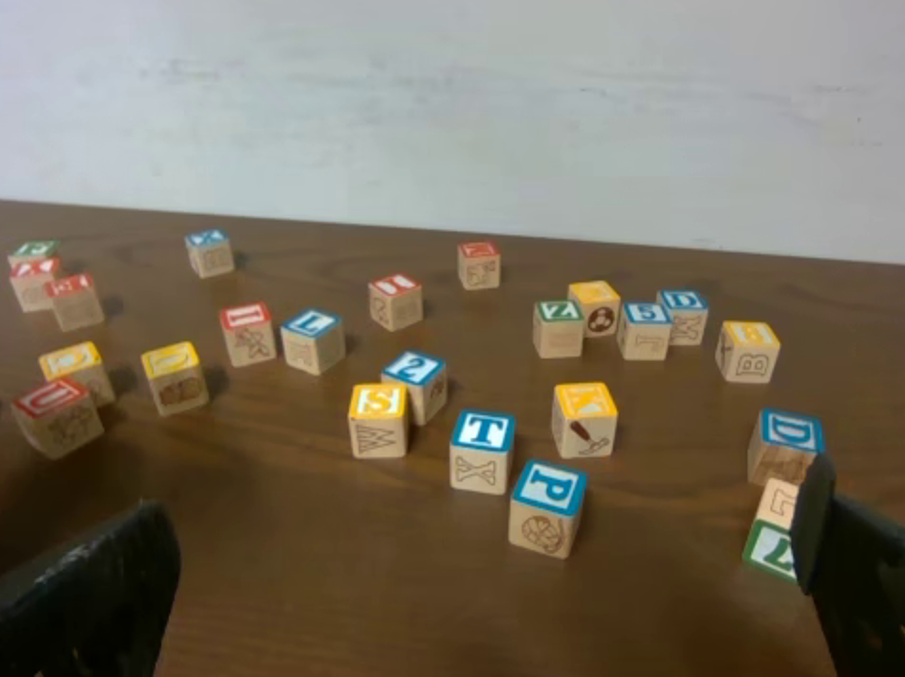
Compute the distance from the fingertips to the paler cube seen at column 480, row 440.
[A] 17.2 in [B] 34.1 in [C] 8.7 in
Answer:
C
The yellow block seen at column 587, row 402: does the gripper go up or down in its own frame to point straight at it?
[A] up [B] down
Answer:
B
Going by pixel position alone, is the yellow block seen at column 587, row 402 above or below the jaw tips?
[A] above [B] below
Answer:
A
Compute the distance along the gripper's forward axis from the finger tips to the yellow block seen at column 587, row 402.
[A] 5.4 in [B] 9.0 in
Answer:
B
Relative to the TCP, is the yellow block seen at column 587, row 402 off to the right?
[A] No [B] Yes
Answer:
B
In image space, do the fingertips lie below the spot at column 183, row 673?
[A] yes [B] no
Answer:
B
